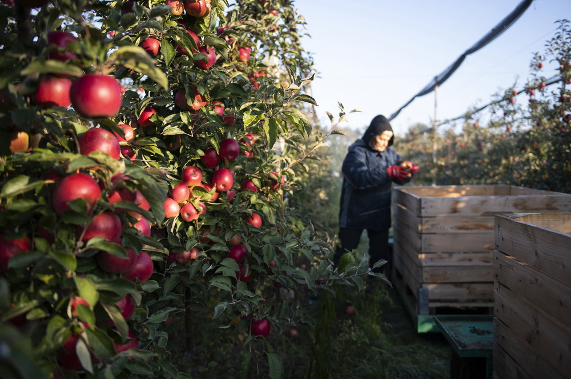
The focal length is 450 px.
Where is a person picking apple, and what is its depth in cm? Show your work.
Pixel: (370, 191)
Edges: (370, 264), (381, 115)
Apparent span = sqrt((381 - 370)^2 + (264 - 115)^2) = 149 px
Actual span ≈ 123.8 cm
Depth = focal length * actual span / apparent span = 450 * 123.8 / 149 = 373.9 cm
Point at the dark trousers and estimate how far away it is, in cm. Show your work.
Pixel: (374, 245)
Edges: (339, 239), (390, 250)
Apparent span = sqrt((390 - 339)^2 + (250 - 239)^2) = 52 px
Actual span ≈ 43.7 cm
Depth = focal length * actual span / apparent span = 450 * 43.7 / 52 = 378.2 cm
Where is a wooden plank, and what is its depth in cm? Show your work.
Pixel: (458, 242)
Edges: (421, 243), (494, 240)
Apparent span = sqrt((494 - 421)^2 + (243 - 240)^2) = 73 px
Actual span ≈ 47.3 cm
Depth = focal length * actual span / apparent span = 450 * 47.3 / 73 = 291.6 cm
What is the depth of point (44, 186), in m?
1.27
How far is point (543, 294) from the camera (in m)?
1.72
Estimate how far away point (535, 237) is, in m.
1.77
